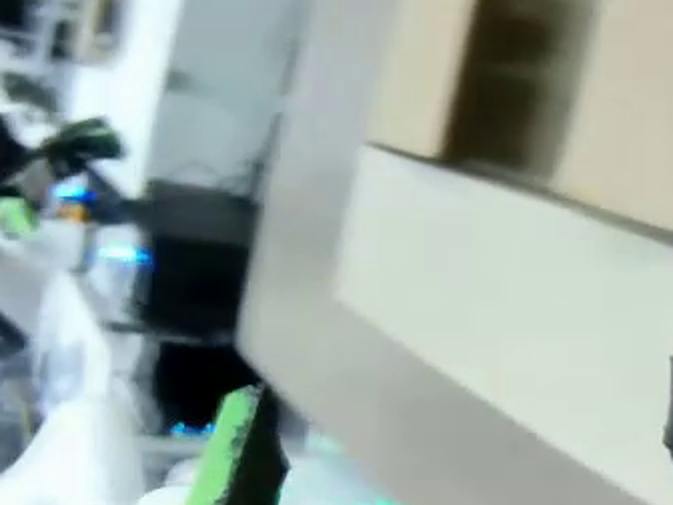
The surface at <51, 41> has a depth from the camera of 4.88 m.
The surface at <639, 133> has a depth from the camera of 0.33 m.
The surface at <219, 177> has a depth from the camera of 3.23 m.
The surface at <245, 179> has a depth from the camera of 3.00 m.
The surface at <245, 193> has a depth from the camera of 2.98 m.
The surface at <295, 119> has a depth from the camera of 0.90 m.
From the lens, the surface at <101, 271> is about 1.88 m away.
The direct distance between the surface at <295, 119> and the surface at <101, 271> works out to 1.16 m.
